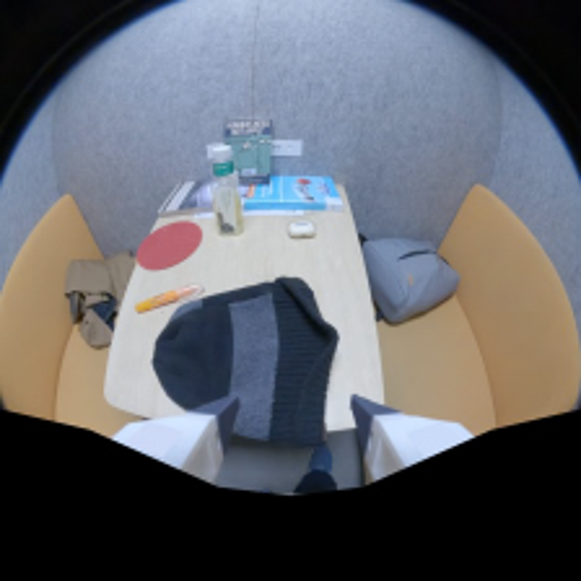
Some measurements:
So how far is the spot at pixel x=213, y=143 from the bench at x=421, y=356 in inches? A rough figure will do. -> 36 inches
Find an orange pen. Give the pixel, then the depth in inches. -> x=167, y=299, 14 inches
I need to know: is the spot at pixel x=216, y=138 nearer the camera than the spot at pixel x=162, y=273 is? (Y/N) -> N
Find a dark knitted beanie and give the pixel. -> x=247, y=356
Is a blue book visible? (Y/N) -> Y
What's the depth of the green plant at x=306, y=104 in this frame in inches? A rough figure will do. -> There isn't a green plant in this view.
Can you tell how far the spot at pixel x=322, y=138 is from the camera in inches? A rough figure will do. -> 22 inches
